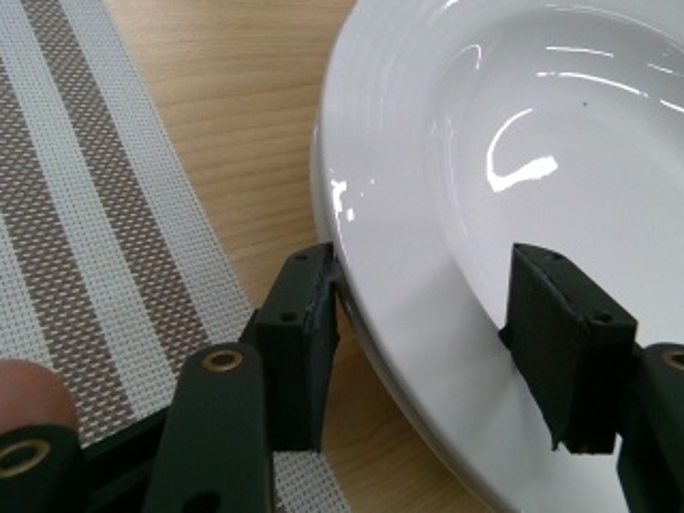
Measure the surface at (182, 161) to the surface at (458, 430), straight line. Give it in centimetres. 12.2 cm
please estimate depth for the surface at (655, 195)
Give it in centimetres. 16.5 cm
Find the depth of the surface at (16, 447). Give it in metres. 0.053 m
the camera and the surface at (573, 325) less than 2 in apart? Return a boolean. False
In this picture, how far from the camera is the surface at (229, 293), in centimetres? 13.8 cm
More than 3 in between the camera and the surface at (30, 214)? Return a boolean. True
